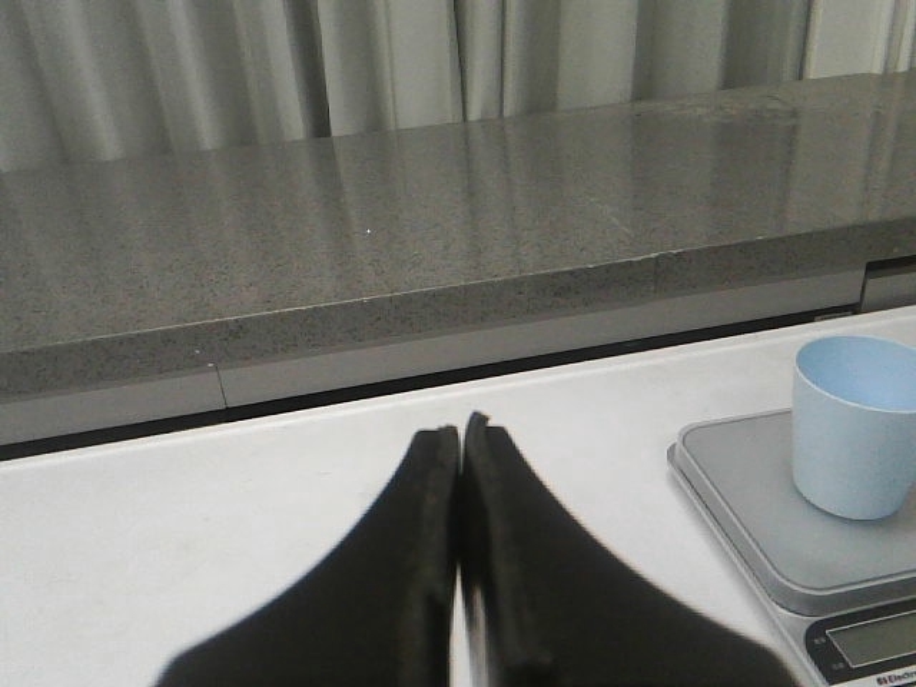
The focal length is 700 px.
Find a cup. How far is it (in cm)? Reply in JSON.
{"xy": [853, 390], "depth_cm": 40.3}
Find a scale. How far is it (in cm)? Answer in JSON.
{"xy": [835, 578], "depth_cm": 35.7}
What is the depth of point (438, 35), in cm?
108.9
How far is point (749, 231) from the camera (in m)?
0.626
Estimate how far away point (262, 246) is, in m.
0.683
